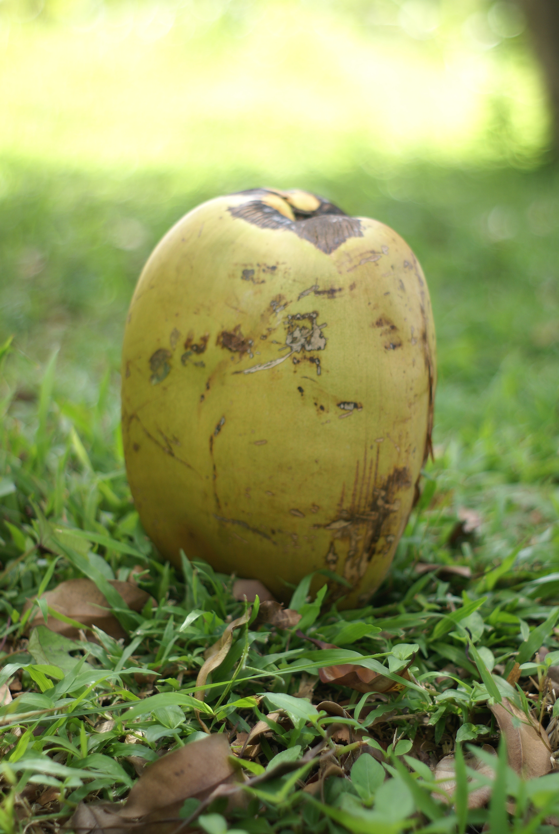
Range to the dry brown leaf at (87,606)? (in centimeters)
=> About 47.6 centimeters.
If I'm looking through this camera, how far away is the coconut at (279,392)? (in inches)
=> About 17.6 inches.
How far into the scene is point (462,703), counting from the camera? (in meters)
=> About 0.433 meters.
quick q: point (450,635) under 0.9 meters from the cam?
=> Yes.
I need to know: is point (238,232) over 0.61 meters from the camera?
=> No.
